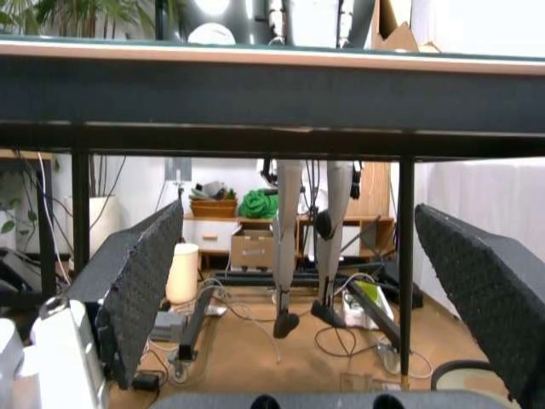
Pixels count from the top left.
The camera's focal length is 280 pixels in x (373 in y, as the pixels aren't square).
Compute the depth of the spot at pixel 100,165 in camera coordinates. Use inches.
Depth: 97 in.
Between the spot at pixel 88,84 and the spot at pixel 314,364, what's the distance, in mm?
I'd say 1311 mm.
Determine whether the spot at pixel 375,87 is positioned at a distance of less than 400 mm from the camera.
yep
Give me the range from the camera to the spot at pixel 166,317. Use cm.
That's 152 cm.
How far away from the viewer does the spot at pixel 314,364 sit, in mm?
The spot at pixel 314,364 sits about 1316 mm away.
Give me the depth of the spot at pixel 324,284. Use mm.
It's about 1266 mm away.
